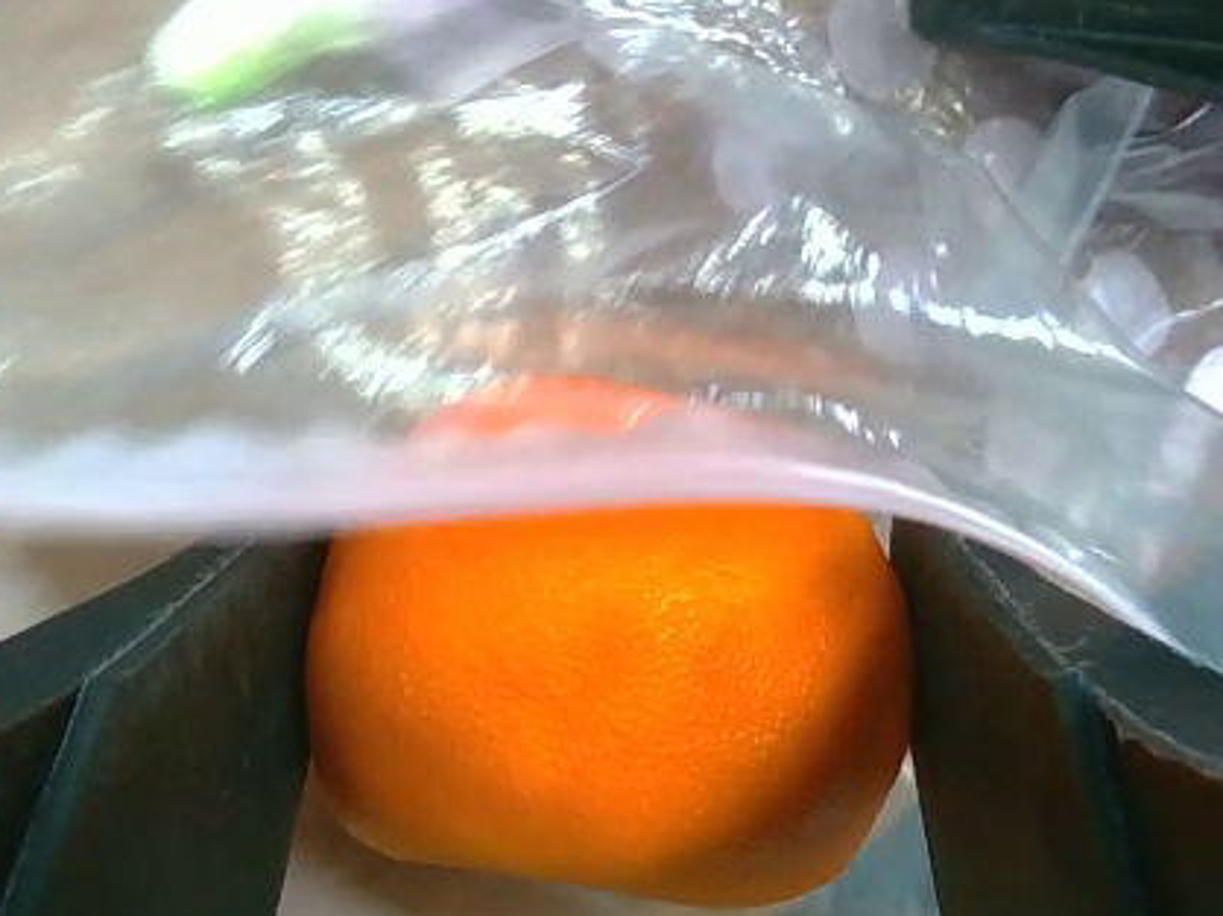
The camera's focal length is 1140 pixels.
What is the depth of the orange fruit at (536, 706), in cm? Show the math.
Real size ≈ 6.4 cm
Opposite edges: (311, 706), (908, 706)
Size in pixels = 908 - 311 = 597 px
Distance from the camera = focal length * real size / size in pixels = 1140 * 6.4 / 597 = 12.2 cm
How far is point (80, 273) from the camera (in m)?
0.165
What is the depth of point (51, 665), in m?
0.087
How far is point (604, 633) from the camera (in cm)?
11.4
